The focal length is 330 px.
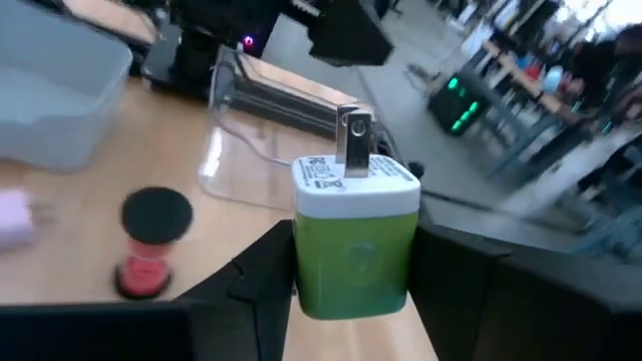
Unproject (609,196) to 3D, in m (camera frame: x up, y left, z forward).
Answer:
(-0.158, -2.756, 3.063)

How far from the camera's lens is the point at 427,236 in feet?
0.273

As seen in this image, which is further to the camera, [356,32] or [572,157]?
[572,157]

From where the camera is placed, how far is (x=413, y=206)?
8.1 cm

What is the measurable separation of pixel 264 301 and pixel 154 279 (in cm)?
25.0

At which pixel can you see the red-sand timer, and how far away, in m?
(148, 246), 0.217 m

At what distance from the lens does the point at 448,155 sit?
312.2cm

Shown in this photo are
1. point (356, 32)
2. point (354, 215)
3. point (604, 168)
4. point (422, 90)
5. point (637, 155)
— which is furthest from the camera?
point (422, 90)

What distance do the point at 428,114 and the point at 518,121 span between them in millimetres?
893

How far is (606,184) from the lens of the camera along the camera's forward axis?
10.107 feet

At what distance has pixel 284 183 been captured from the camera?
453 mm

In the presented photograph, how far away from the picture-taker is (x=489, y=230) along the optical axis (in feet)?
8.294

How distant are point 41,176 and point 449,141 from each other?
3.505 metres

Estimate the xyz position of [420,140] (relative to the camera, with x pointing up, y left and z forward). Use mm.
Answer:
(360, -946, 3039)

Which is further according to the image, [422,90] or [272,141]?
[422,90]

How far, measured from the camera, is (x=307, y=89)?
2.191 feet

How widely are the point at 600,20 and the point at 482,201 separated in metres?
2.103

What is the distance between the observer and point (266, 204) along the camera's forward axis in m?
0.414
